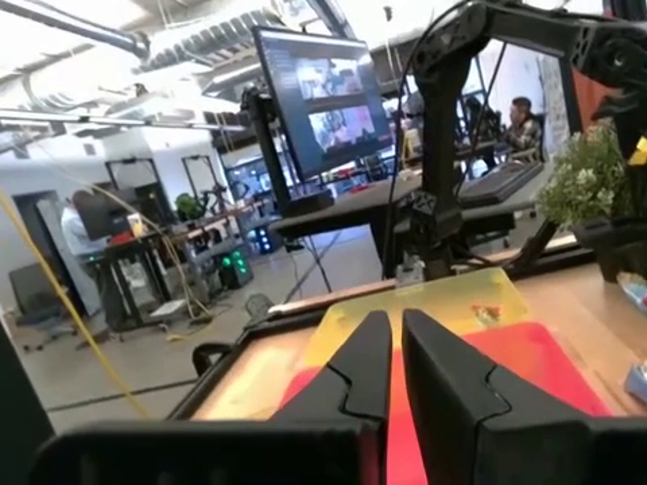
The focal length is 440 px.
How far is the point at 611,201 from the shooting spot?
0.53m

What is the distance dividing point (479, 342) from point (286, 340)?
435mm

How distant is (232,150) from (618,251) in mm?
5425

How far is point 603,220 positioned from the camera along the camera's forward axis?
0.54m

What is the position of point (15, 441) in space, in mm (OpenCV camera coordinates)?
(-1502, 973, 2203)

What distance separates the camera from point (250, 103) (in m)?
1.34

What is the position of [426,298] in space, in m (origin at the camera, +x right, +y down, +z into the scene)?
(0.154, 0.083, 0.642)

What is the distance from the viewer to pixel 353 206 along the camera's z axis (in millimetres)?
1294

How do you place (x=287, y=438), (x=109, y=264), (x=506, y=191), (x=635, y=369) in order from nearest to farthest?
(x=287, y=438)
(x=635, y=369)
(x=506, y=191)
(x=109, y=264)

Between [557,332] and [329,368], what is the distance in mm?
541

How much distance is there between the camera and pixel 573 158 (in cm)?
57.1

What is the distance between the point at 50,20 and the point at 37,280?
2.97 m

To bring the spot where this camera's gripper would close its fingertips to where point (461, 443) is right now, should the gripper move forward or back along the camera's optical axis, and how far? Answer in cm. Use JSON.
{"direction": "back", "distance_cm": 4.5}

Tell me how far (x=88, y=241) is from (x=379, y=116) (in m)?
3.75

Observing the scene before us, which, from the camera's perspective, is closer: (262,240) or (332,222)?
(332,222)

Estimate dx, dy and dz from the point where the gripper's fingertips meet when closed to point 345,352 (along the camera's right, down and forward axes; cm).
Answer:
(-1.3, 0.0, -2.9)

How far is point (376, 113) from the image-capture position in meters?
1.70

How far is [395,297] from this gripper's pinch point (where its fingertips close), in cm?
56.3

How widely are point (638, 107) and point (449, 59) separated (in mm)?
243

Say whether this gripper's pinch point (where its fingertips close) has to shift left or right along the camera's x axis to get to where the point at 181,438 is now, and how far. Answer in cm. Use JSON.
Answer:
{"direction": "left", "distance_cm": 2.9}

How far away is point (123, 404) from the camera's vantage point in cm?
297.6

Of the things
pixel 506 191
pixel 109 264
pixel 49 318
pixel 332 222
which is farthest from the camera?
pixel 49 318

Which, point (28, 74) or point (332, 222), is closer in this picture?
point (332, 222)

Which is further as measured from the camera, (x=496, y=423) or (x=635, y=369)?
(x=635, y=369)

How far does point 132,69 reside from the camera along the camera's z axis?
4.79m

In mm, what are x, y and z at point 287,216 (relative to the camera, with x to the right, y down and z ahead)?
(-111, -84, 1404)

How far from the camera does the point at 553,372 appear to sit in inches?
15.04
